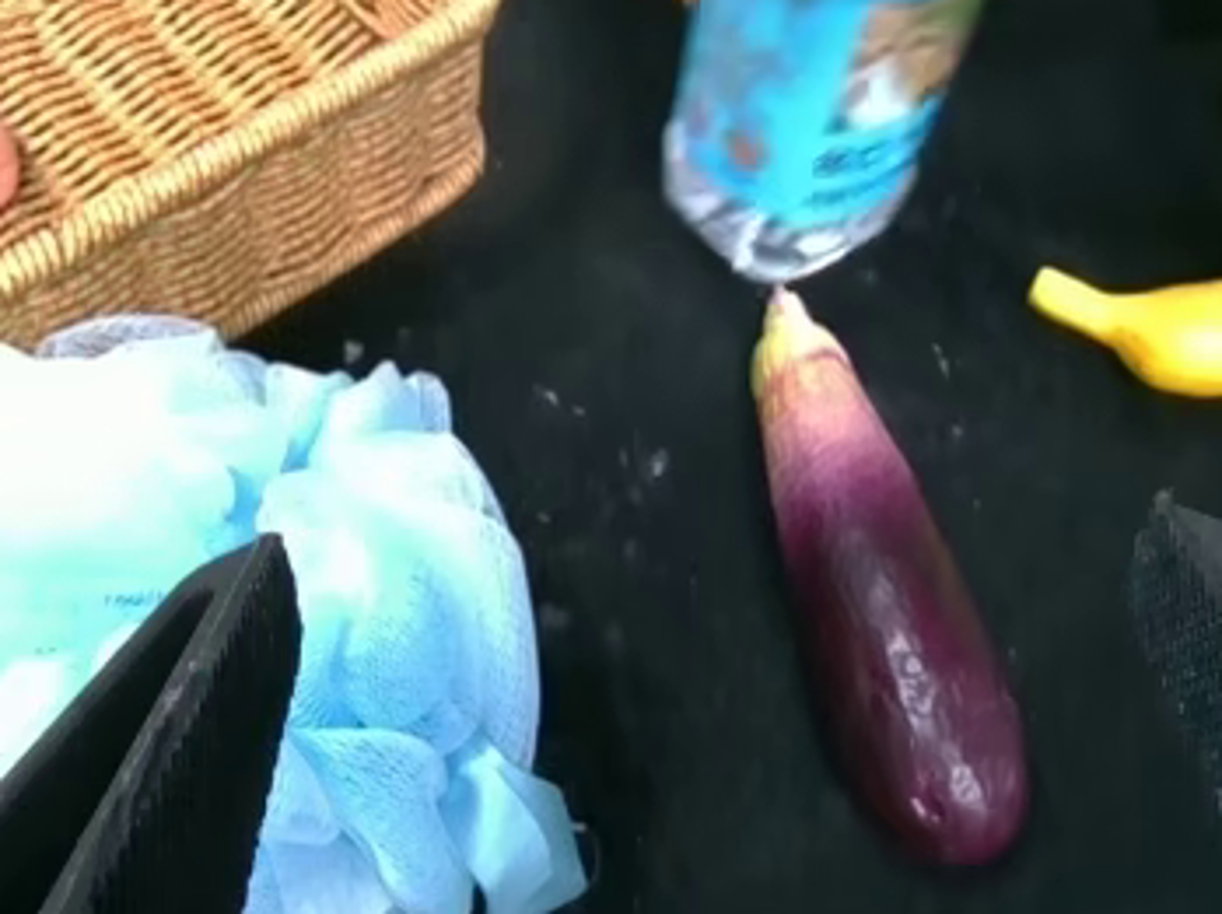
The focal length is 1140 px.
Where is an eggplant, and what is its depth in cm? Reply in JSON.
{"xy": [905, 667], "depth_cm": 26.9}
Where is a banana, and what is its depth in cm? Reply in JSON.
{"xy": [1216, 337], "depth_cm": 33.9}
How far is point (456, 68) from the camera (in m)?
0.297
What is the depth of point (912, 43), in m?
0.264
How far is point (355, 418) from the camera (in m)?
0.217
